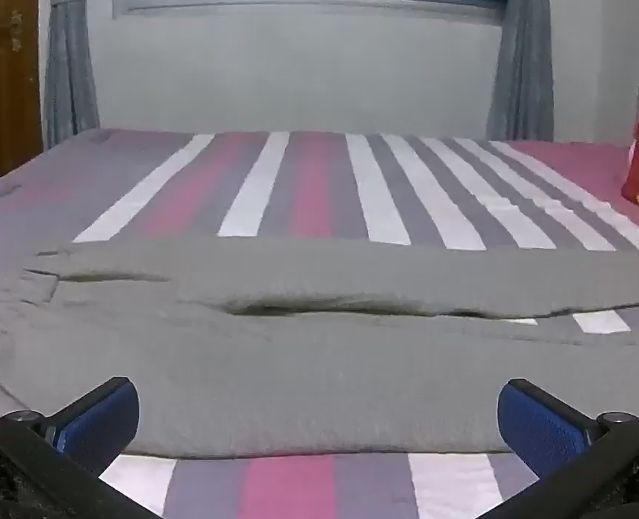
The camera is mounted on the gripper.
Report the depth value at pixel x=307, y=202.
Close to 85.8 cm.

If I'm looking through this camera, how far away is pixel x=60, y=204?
Somewhere near 81.8 cm.

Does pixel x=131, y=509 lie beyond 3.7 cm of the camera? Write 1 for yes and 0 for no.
1

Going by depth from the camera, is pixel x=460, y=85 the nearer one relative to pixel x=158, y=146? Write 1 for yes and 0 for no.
0

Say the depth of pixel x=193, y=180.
96.3 cm, roughly.

